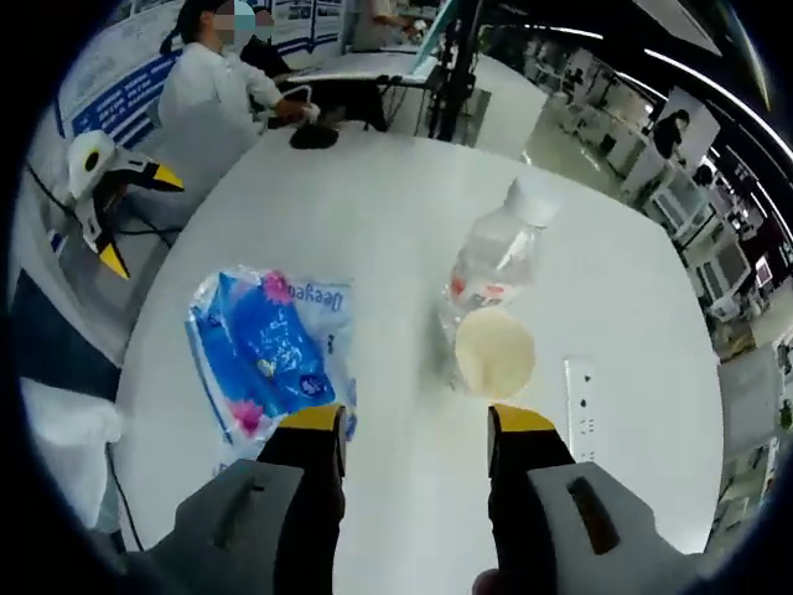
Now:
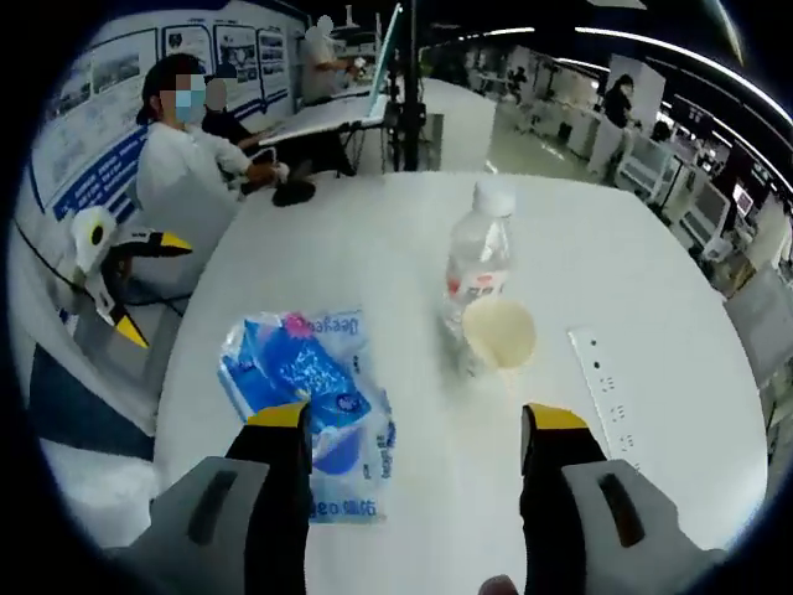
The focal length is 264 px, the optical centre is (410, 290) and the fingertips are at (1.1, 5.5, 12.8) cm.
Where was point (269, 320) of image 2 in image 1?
[247, 276]
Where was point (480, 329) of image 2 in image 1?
[474, 344]
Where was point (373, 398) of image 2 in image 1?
[340, 386]
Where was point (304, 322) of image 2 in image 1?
[284, 285]
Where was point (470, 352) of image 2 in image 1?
[455, 366]
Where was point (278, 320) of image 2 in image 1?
[257, 278]
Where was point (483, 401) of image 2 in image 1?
[458, 412]
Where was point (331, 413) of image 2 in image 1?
[291, 394]
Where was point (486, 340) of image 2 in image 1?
[478, 357]
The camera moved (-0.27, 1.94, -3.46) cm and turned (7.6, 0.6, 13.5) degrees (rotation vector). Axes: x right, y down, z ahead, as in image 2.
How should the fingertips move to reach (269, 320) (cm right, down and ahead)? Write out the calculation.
Match in image 1: (247, 276)
Lens distortion: large, but it mostly cancels out here
With the camera's turn undone = (247, 276) rotated by (-7.6, -0.6, -13.5) degrees = (247, 350)
Disparity in y = 350 − 320 = 30 px
Pixels from centre = 350 − 290 = 60 px
Depth = (focal length × move down − pixels from centre × move ahead) / disparity = (264 × 1.94 − 60 × (-3.46)) / 30 = (512.16 − (-207.6)) / 30 = 719.76 / 30 = 24.0 cm
Right of the camera ≈ -14.4 cm
Down from the camera ≈ 3.1 cm
Offset = (right, down, depth) − fingertips = (-14.4, 3.1, 24.0) − (1.1, 5.5, 12.8) = (-15.5, -2.4, 11.2) cm
Would closing now pinch that exact spot? no
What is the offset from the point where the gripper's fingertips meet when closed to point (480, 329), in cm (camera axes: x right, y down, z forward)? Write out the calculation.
Match in image 1: (474, 344)
Lens distortion: small
With the camera's turn undone = (474, 344) rotated by (-7.6, -0.6, -13.5) degrees = (488, 364)
Disparity in y = 364 − 329 = 35 px
Pixels from centre = 364 − 290 = 74 px
Depth = (focal length × move down − pixels from centre × move ahead) / disparity = (264 × 1.94 − 74 × (-3.46)) / 35 = (512.16 − (-256.04)) / 35 = 768.2 / 35 = 21.9 cm
Right of the camera ≈ 6.0 cm
Down from the camera ≈ 3.4 cm
Offset = (right, down, depth) − fingertips = (6.0, 3.4, 21.9) − (1.1, 5.5, 12.8) = (4.9, -2.1, 9.1) cm
Would closing now pinch that exact spot? no
